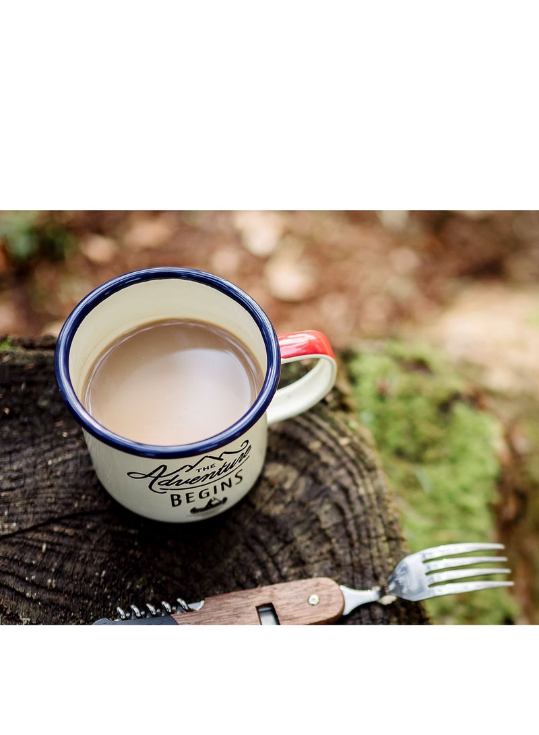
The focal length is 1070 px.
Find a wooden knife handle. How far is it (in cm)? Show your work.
Location: (278, 596)
Endpoints: (174, 615), (343, 597)
Size in pixels = √((343 - 174)² + (615 - 597)²) = 170 px
True size ≈ 6.9 cm
Depth = focal length · true size / size in pixels = 1070 · 6.9 / 170 = 43.4 cm
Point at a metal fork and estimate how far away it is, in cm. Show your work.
Location: (331, 593)
Endpoints: (96, 622), (508, 570)
Size in pixels = √((508 - 96)² + (622 - 570)²) = 415 px
True size ≈ 17.0 cm
Depth = focal length · true size / size in pixels = 1070 · 17.0 / 415 = 43.8 cm
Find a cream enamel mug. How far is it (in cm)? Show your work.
Location: (218, 453)
Endpoints: (147, 269), (223, 510)
Size in pixels = √((223 - 147)² + (510 - 269)²) = 253 px
True size ≈ 10.0 cm
Depth = focal length · true size / size in pixels = 1070 · 10.0 / 253 = 42.3 cm
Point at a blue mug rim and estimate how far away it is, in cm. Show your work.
Location: (180, 447)
Endpoints: (54, 362), (279, 364)
Size in pixels = √((279 - 54)² + (364 - 362)²) = 225 px
True size ≈ 8.5 cm
Depth = focal length · true size / size in pixels = 1070 · 8.5 / 225 = 40.4 cm
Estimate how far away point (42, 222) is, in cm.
63.8
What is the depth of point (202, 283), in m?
0.435
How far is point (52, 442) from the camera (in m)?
0.467
